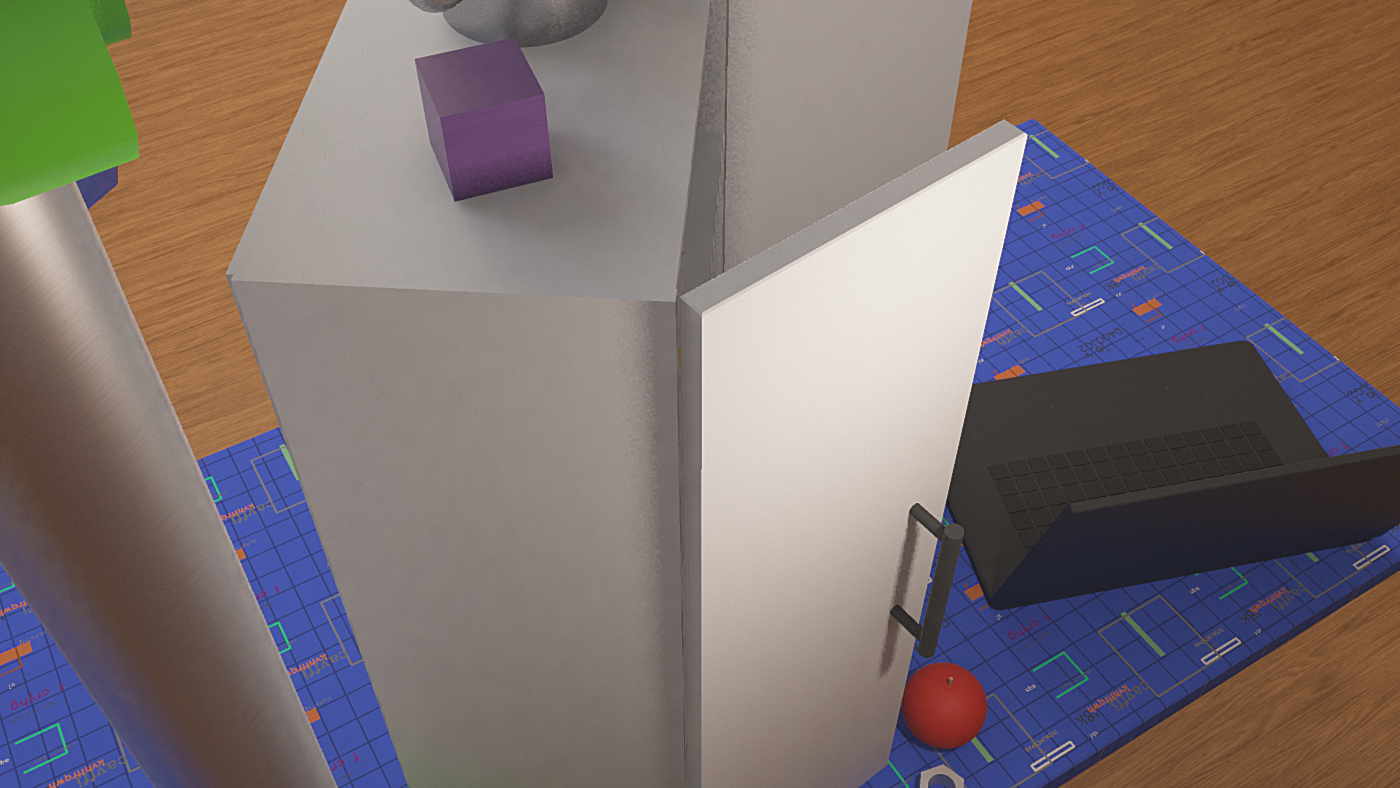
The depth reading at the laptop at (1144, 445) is 4.1 ft.
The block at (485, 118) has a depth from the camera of 1.8 ft.
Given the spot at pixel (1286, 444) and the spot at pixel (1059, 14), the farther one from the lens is the spot at pixel (1059, 14).
